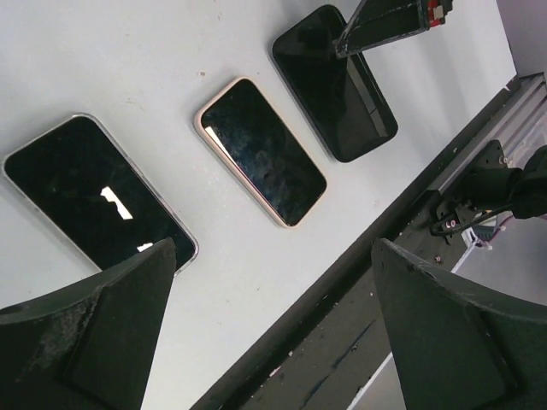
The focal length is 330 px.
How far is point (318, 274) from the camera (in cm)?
38.4
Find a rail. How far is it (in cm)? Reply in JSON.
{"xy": [354, 258], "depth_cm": 41.4}
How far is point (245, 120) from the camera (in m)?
0.32
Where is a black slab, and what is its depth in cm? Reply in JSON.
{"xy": [337, 90], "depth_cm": 37.6}
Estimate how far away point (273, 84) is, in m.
0.35
